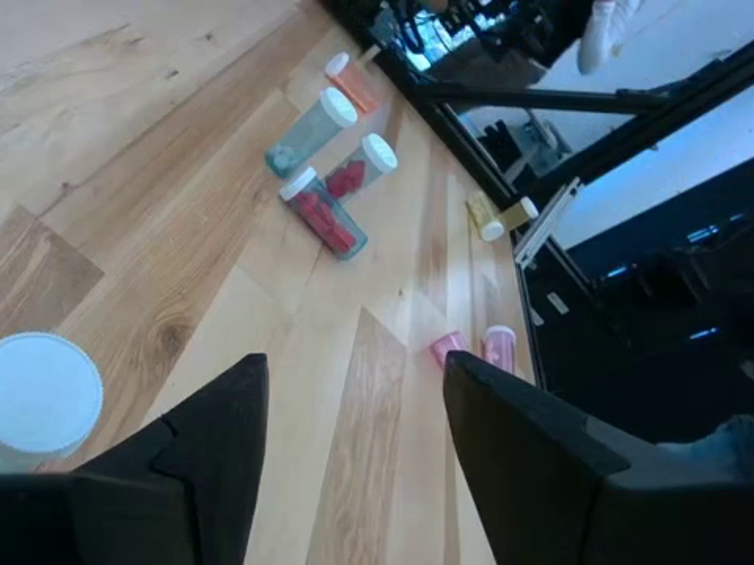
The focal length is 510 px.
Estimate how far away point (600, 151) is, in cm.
66.9
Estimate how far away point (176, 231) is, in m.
0.246
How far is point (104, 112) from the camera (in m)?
0.249
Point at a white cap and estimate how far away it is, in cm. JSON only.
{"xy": [338, 107], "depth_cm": 30.5}
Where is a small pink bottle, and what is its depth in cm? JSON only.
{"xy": [498, 336], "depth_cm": 43.4}
